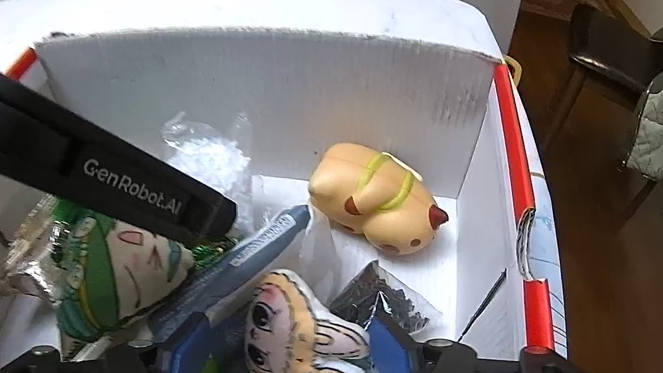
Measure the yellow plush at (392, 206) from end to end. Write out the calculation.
Physical size ≈ 7.3 cm
Opposite edges: (320, 162), (435, 233)
Size in the image = √((435 - 320)² + (233 - 162)²) = 135 px
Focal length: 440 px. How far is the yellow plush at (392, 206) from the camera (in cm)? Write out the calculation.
Distance from the camera = focal length · physical size / size in the image = 440 · 7.3 / 135 = 23.8 cm
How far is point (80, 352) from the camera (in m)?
0.21
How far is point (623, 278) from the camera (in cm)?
102.7
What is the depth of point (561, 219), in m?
1.17
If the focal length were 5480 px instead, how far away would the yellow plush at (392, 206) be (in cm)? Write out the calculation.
Distance from the camera = focal length · physical size / size in the image = 5480 · 7.3 / 135 = 296.3 cm
